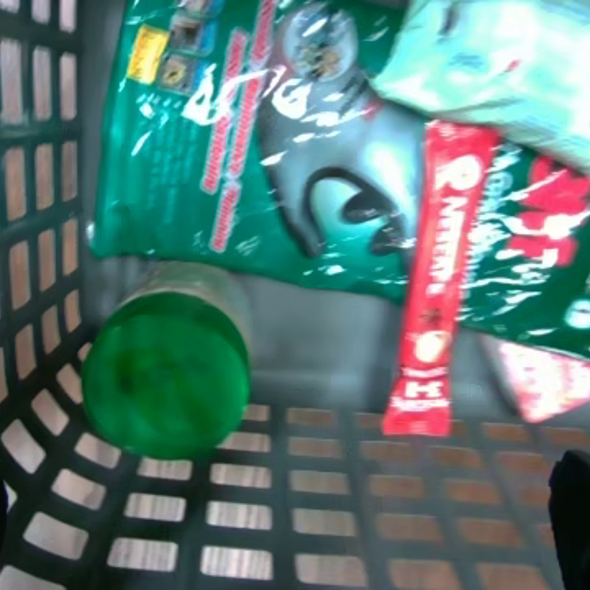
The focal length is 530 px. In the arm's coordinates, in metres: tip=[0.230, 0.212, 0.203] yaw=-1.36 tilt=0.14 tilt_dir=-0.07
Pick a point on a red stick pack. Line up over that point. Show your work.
Red stick pack: pixel (459, 145)
Spot straight below the gripper: (266, 254)
Gap right in the image ≈ 0.088 m
Gap up in the image ≈ 0.052 m
Image right, in the arm's axes = (cos(yaw), sin(yaw)) = (cos(-1.36), sin(-1.36)) = (0.209, -0.978)
Image up, in the arm's axes = (-sin(yaw), cos(yaw)) = (0.978, 0.209)
Move = gap right · image right + gap up · image up = 0.088 · (0.209, -0.978) + 0.052 · (0.978, 0.209) = (0.069, -0.075) m
Target = tip + move = (0.230, 0.212) + (0.069, -0.075) = (0.299, 0.137) m
Length of the move = √(0.069² + (-0.075)²) = 0.102 m
Lined up to begin with (within 0.02 m)? 0.102 ≥ 0.02, so no
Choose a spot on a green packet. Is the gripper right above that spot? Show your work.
Green packet: pixel (263, 166)
Spot straight below the gripper: (266, 254)
Gap right in the image ≈ -0.001 m
Gap up in the image ≈ 0.041 m
Image right, in the arm's axes = (cos(yaw), sin(yaw)) = (cos(-1.36), sin(-1.36)) = (0.209, -0.978)
Image up, in the arm's axes = (-sin(yaw), cos(yaw)) = (0.978, 0.209)
Move = gap right · image right + gap up · image up = -0.001 · (0.209, -0.978) + 0.041 · (0.978, 0.209) = (0.040, 0.010) m
Target = tip + move = (0.230, 0.212) + (0.040, 0.010) = (0.270, 0.222) m
Length of the move = √(0.040² + 0.010²) = 0.041 m
Lined up (within 0.02 m)? 0.041 ≥ 0.02, so no
